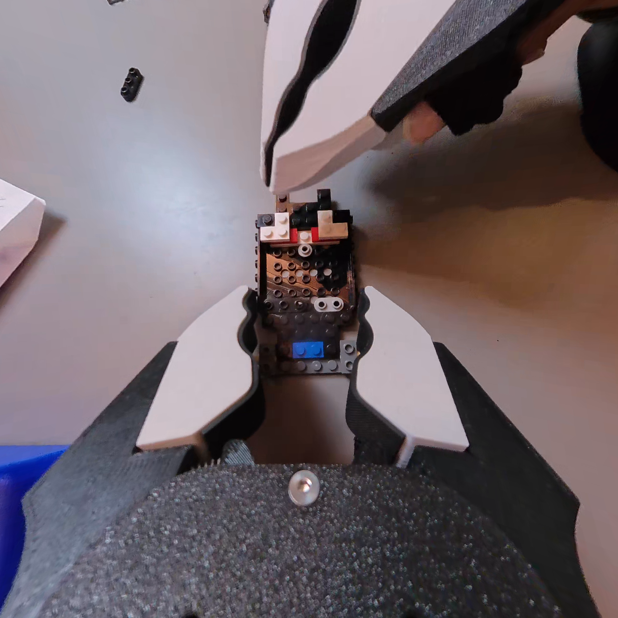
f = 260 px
**is the camera less than 5 cm away from point 504,429
Format: JSON**
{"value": false}

**does the camera sit more than 4 cm from point 347,119
Format: JSON**
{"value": true}

**What's the camera depth reading for point 387,261 (centimeters)? Format: JSON**
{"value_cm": 15.0}

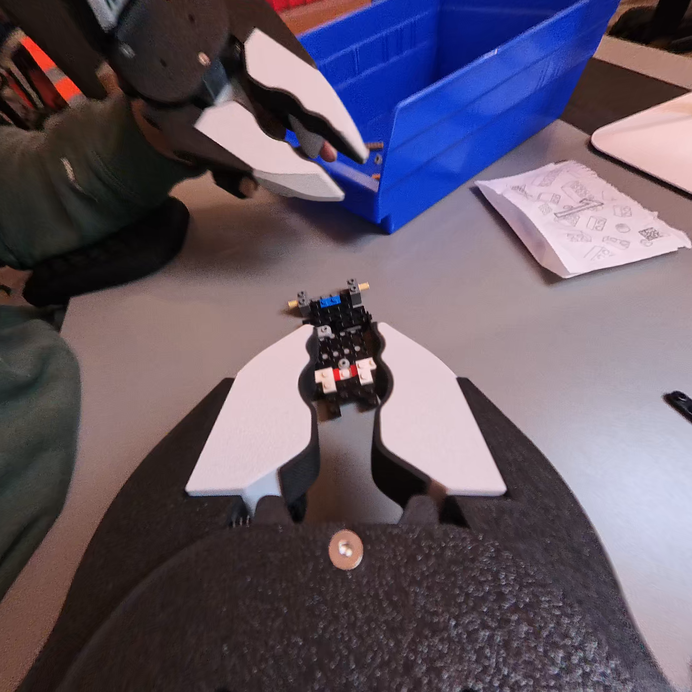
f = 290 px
**is the camera less than 9.2 cm away from point 338,497
Format: JSON**
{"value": false}

**does the camera sit more than 30 cm from point 572,356
Format: JSON**
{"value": false}

**What's the camera depth reading for point 342,376 (centimeters)? Format: JSON**
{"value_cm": 19.4}

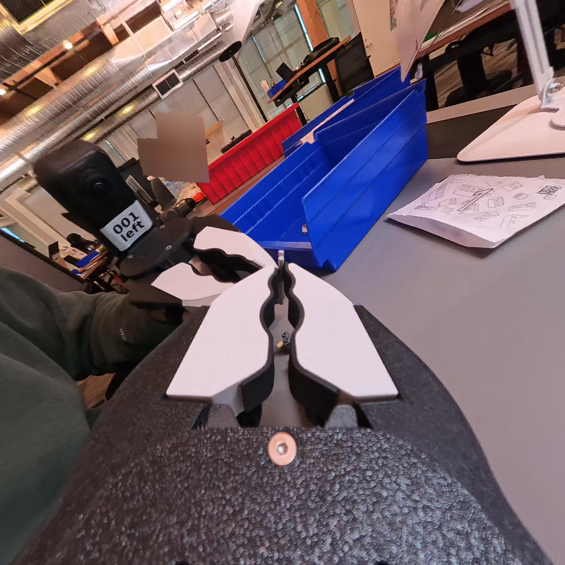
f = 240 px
**is the camera less than 700 cm away from point 307,12
Format: JSON**
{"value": true}

**does the camera sit more than 50 cm from point 524,115
Format: JSON**
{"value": false}

**What's the camera depth reading for point 224,428 (centimeters)? Format: JSON**
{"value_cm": 5.3}

